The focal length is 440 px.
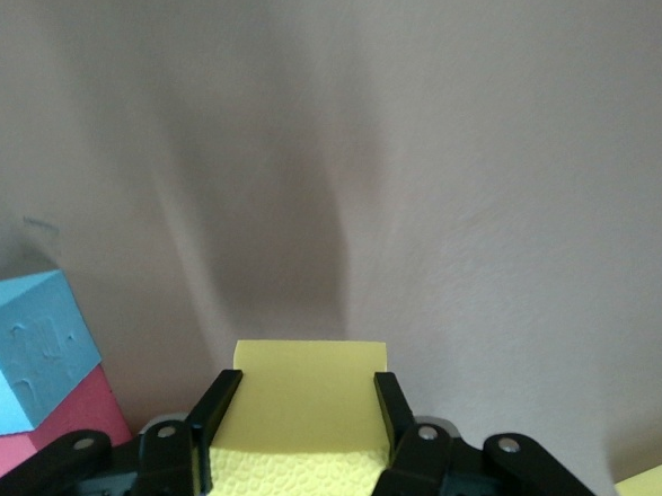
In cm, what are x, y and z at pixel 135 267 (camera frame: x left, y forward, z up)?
(10.8, 24.2, -1.1)

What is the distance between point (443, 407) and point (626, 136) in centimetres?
17.4

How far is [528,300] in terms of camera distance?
0.233 metres

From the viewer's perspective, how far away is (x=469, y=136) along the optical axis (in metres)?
0.207

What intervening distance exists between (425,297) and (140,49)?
188 mm

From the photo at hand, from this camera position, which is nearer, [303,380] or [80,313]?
[303,380]

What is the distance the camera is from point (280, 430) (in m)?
0.133

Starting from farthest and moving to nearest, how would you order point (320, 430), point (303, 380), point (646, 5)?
point (646, 5) > point (303, 380) > point (320, 430)

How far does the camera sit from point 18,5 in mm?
201

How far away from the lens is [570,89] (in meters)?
0.197

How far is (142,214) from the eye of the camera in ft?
0.760

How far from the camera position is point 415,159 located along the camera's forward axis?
213 millimetres

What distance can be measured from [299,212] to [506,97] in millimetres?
113

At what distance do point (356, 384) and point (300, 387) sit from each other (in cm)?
2.0

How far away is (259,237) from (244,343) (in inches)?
2.87

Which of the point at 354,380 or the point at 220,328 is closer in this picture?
the point at 354,380

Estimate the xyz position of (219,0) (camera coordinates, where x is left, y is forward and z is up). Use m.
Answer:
(0.050, 0.195, 0.112)

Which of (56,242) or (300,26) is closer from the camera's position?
(300,26)

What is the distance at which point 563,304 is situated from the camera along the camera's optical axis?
0.764ft

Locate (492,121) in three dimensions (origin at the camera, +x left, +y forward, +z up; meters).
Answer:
(-0.076, 0.204, 0.060)

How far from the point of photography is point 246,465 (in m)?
0.125

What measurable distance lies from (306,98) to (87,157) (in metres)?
0.117

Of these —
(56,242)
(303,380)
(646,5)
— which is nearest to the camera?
(303,380)
